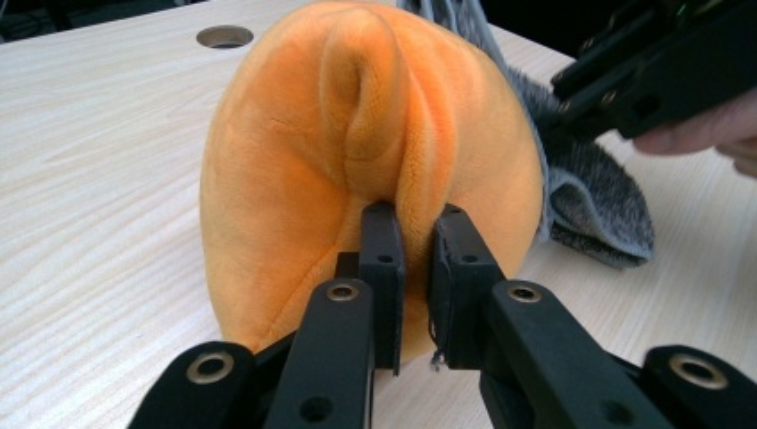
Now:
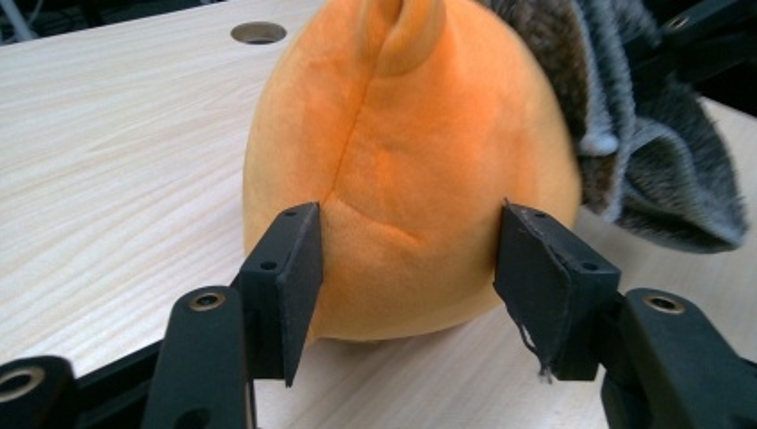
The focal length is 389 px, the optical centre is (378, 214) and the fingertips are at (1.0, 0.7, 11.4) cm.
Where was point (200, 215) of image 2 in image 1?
[161, 224]
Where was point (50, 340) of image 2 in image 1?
[3, 358]
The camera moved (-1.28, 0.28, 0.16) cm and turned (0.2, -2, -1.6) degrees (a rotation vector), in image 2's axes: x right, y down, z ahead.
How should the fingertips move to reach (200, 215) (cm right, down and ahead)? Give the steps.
Same point in image 1: (161, 224)
Lens distortion: small
Without the rotation = (161, 224) rotated by (-0.2, 2, 1.6) degrees = (178, 219)
Shift in x = 178 - 200 = -22 px
Pixels from centre = 178 - 378 = -200 px
Depth = (focal length * move right - pixels from centre * move ahead) / shift = (389 * (-1.28) - (-200) * 0.16) / (-22) = (-497.92 - (-32)) / (-22) = -465.92 / (-22) = 21.2 cm
Right of the camera = (x - centre x) * depth / focal length = (200 - 378) * 21.2 / 389 = -9.7 cm
Down from the camera = (y - centre y) * depth / focal length = (215 - 214) * 21.2 / 389 = 0.1 cm
From the fingertips = (right, down, depth) - fingertips = (-9.7, 0.1, 21.2) - (1.0, 0.7, 11.4) = (-10.7, -0.6, 9.8) cm
Would the fingertips close on that exact spot? no
